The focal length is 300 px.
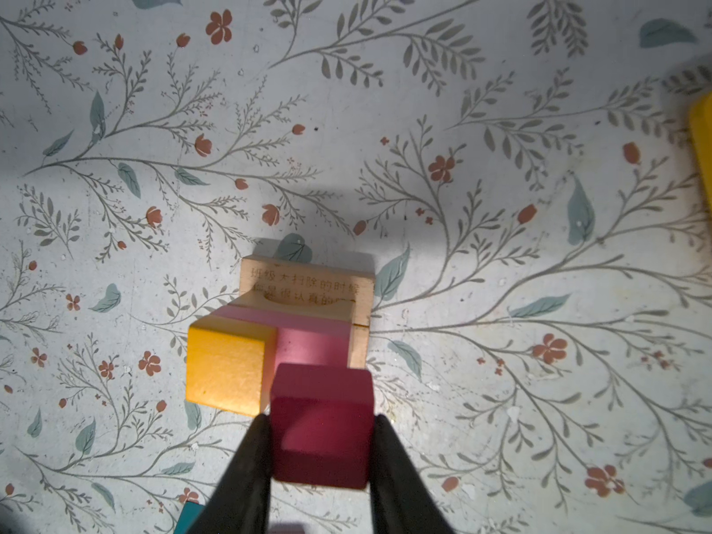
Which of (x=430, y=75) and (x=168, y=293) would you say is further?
(x=168, y=293)

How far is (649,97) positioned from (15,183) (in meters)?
0.367

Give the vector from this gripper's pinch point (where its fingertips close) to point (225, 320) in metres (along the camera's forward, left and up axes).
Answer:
(0.020, 0.040, 0.029)

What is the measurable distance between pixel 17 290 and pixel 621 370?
0.383m

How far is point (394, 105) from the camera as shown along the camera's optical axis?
0.159m

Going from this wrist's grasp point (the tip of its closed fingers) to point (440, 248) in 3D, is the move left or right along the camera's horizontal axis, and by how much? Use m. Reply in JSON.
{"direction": "right", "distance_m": 0.056}

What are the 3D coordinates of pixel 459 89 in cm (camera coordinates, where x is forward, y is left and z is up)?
(15.6, -5.1, 8.4)

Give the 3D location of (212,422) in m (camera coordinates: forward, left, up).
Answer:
(0.194, 0.098, -0.099)

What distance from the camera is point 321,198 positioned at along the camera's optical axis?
168 mm

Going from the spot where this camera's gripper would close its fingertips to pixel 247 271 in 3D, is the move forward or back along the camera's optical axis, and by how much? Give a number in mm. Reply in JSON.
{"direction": "forward", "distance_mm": 68}

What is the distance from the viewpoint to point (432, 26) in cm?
15.2

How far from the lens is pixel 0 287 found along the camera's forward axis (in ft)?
0.623

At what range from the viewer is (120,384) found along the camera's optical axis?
195mm

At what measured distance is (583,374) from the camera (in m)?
0.174

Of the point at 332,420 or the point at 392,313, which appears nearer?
the point at 332,420

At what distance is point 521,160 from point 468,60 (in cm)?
5.3

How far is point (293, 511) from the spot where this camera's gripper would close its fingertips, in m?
0.152

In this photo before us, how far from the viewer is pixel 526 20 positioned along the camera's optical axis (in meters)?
0.150

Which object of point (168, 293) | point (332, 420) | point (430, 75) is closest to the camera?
point (332, 420)

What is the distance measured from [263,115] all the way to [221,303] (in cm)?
10.8

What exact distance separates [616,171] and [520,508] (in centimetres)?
17.9

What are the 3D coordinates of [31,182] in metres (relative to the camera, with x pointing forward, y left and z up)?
(0.177, 0.220, 0.054)

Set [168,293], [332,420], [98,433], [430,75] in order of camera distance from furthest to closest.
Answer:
1. [98,433]
2. [168,293]
3. [430,75]
4. [332,420]

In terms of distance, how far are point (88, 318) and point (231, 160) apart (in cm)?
14.7

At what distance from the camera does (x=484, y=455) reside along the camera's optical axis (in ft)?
0.606

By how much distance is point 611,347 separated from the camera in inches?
6.73
